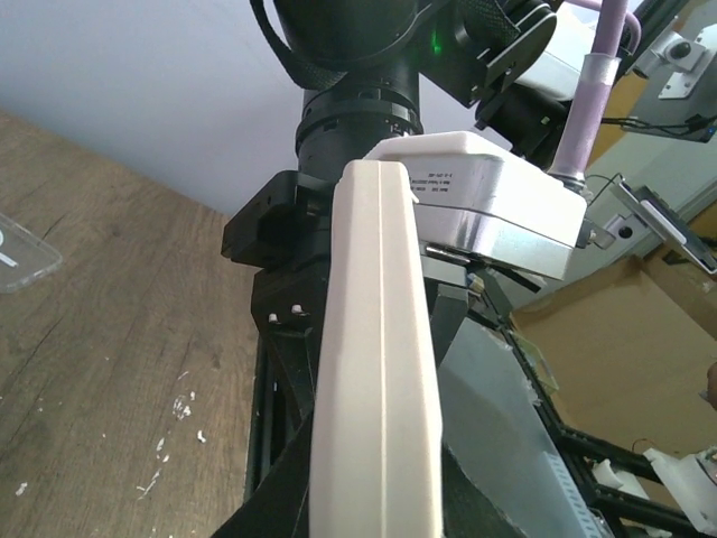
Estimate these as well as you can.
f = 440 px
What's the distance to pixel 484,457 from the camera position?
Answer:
It's roughly 0.609 m from the lens.
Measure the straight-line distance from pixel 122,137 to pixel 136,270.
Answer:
About 0.290 m apart.
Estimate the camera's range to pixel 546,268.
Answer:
Pixel 546,268 sits about 0.127 m away.
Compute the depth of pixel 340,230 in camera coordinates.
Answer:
0.085 m.
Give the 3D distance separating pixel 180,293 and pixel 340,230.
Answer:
About 0.480 m.
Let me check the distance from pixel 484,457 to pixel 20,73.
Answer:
About 0.843 m, straight-line.
